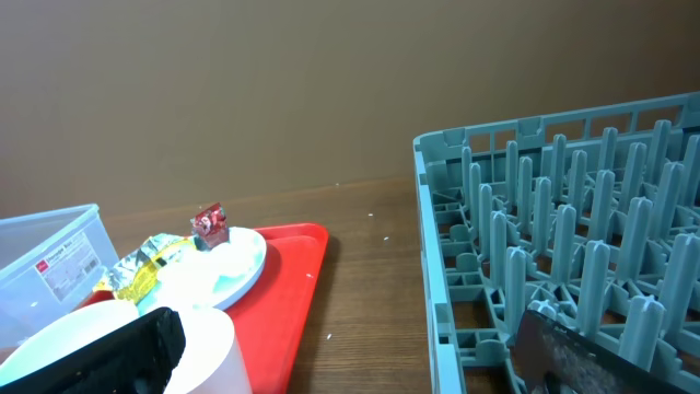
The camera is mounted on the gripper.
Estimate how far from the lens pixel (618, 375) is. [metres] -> 0.061
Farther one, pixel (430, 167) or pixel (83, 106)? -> pixel (83, 106)
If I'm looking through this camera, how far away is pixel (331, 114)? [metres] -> 0.595
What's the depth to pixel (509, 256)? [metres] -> 0.253
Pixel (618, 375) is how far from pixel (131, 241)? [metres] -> 0.694
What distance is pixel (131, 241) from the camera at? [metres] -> 0.612
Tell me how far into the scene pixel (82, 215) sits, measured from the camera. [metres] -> 0.476
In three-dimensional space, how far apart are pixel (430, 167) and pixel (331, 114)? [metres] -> 0.199
